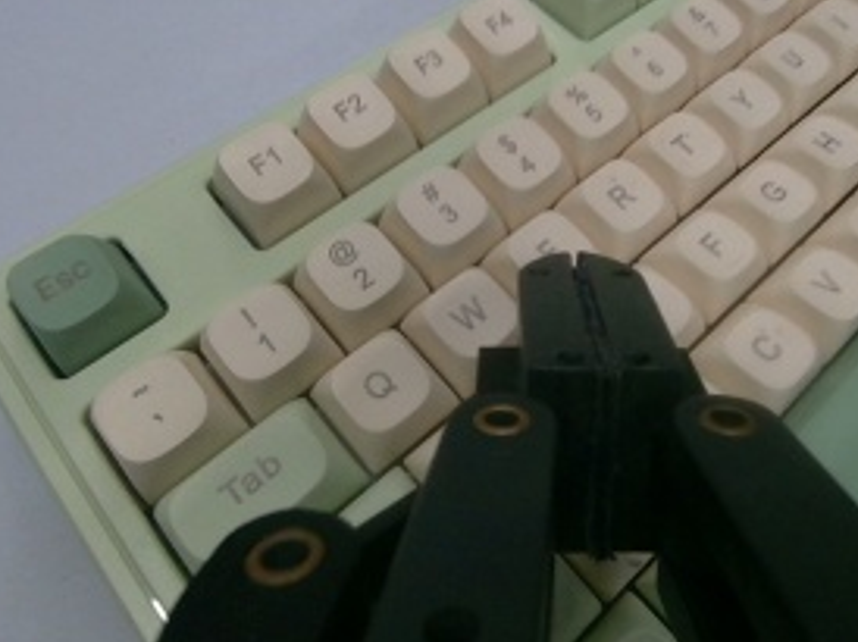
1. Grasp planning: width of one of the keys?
About 1.7 cm
